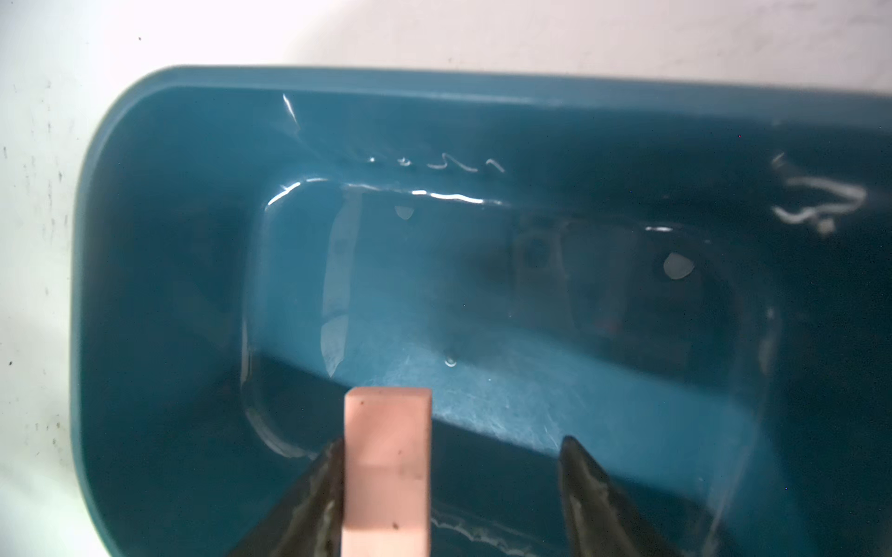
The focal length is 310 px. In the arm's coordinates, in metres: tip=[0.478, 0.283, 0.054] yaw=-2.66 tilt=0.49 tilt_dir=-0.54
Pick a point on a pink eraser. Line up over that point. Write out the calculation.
Pink eraser: pixel (385, 412)
Spot straight below the gripper: (450, 455)
Offset right in the image ≈ -0.014 m
Offset up in the image ≈ 0.016 m
Image right, in the arm's axes = (cos(yaw), sin(yaw)) = (cos(-2.66), sin(-2.66)) = (-0.886, -0.463)
Image up, in the arm's axes = (-sin(yaw), cos(yaw)) = (0.463, -0.886)
Move = offset right × image right + offset up × image up = -0.014 × (-0.886, -0.463) + 0.016 × (0.463, -0.886) = (0.020, -0.008) m
Goal = tip + move = (0.478, 0.283) + (0.020, -0.008) = (0.498, 0.275) m
Distance to move = √(0.020² + (-0.008)²) = 0.022 m
Lined up already (within 0.02 m)? 0.022 ≥ 0.02, so no
